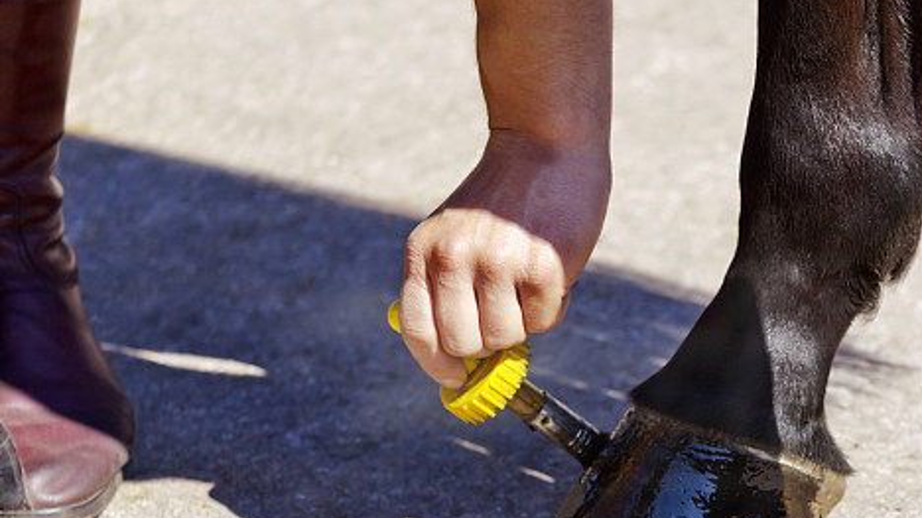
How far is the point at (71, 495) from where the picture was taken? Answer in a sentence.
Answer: The camera sees the point at (71, 495) at a depth of 1.58 metres.
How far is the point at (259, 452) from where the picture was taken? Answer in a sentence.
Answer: The camera sees the point at (259, 452) at a depth of 1.70 metres.
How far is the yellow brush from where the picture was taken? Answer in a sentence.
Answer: The camera sees the yellow brush at a depth of 1.50 metres.
